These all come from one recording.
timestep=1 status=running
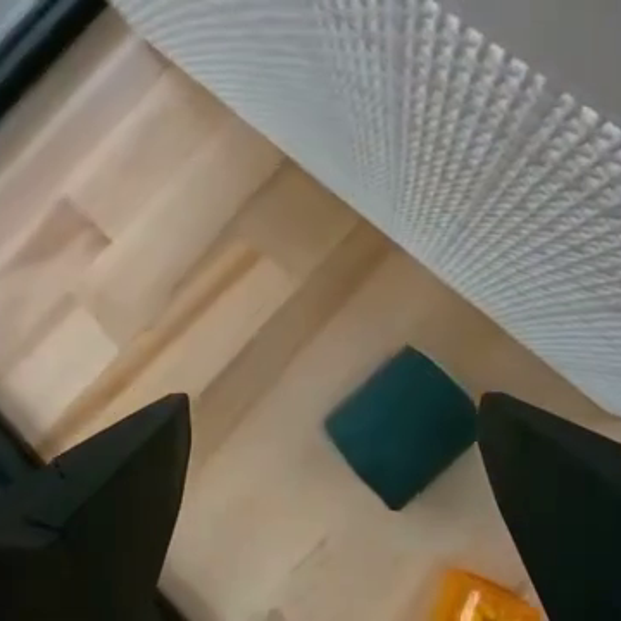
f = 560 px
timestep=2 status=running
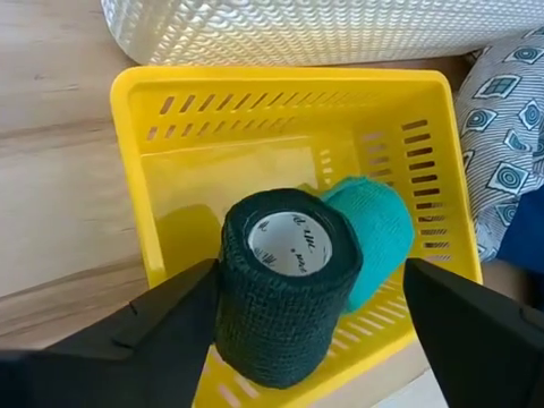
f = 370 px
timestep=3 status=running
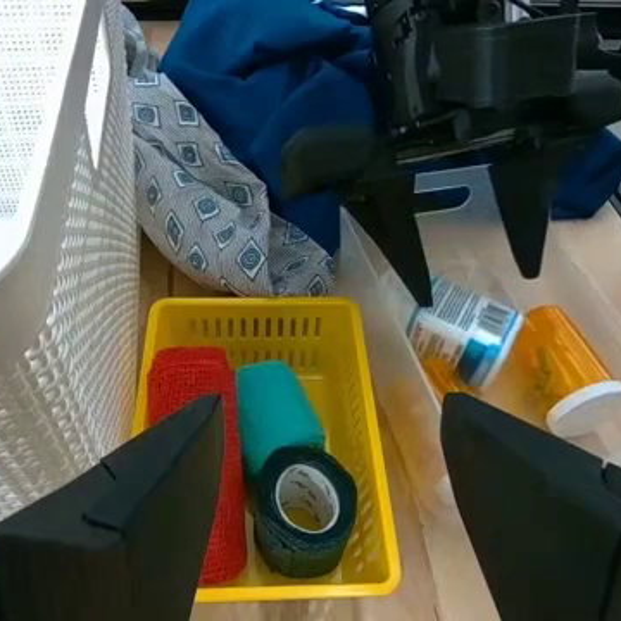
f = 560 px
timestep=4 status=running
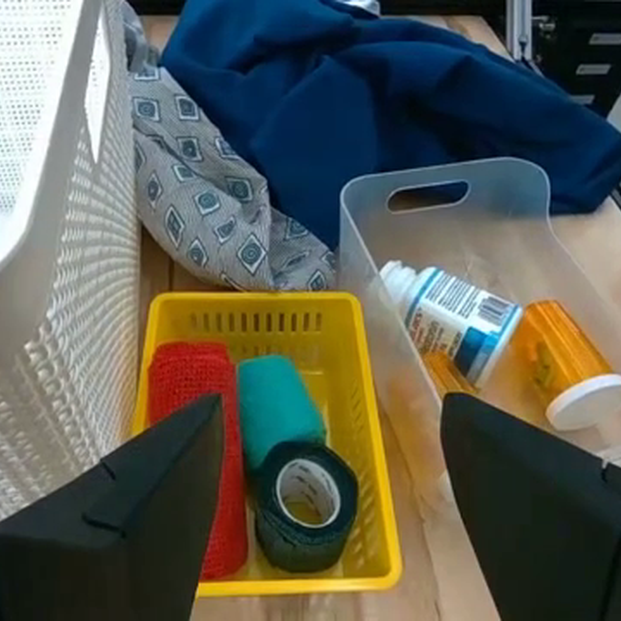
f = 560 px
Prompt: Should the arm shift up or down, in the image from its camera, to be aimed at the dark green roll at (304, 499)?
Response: Down

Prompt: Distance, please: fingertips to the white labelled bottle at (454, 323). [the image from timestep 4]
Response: 228mm

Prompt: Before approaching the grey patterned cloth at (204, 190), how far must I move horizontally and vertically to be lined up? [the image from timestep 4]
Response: Left by 59mm, up by 13mm

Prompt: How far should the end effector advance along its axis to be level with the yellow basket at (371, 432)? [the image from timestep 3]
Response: 132mm

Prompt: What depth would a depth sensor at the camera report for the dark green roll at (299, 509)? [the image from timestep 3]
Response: 258mm

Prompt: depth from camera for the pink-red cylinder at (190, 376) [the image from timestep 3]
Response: 266mm

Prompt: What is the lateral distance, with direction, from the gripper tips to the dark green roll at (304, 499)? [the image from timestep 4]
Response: Left by 2mm

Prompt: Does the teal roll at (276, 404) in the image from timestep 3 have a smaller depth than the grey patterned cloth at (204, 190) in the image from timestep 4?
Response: Yes

